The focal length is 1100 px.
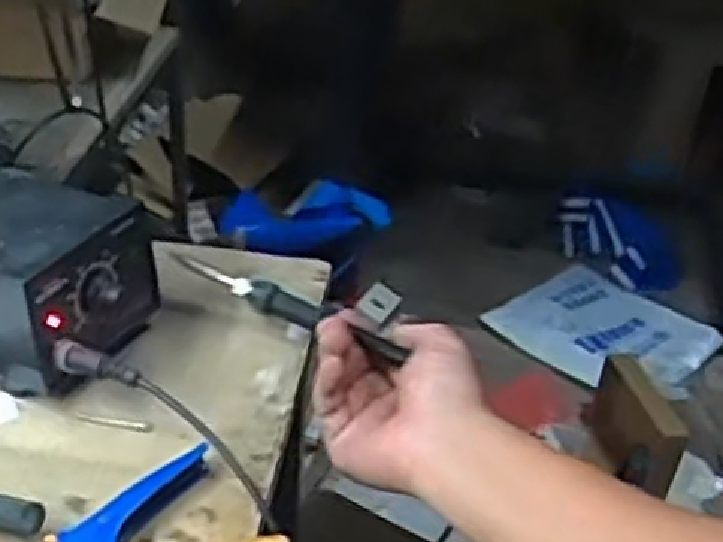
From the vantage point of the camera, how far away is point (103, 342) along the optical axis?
0.67 meters

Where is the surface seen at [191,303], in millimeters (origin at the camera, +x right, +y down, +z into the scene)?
(-114, 22, 733)

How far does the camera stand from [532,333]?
1931 millimetres

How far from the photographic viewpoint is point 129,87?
1.34 m

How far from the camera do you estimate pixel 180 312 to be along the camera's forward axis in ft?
2.39

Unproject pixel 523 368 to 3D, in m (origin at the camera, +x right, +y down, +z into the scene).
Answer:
(0.259, 0.160, 1.808)

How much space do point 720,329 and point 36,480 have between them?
156.3cm

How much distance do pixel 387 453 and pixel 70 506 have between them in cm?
17.8

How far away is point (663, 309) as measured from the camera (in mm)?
1965

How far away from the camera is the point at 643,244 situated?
2.14 metres

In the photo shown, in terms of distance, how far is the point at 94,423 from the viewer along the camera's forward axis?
0.63m

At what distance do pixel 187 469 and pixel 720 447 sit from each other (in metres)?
1.32

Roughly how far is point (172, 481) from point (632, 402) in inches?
47.38

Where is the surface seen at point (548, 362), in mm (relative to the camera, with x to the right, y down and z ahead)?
(312, 157, 1887)

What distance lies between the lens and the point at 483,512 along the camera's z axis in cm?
56.5

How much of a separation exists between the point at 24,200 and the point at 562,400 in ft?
4.13

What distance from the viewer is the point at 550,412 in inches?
70.08
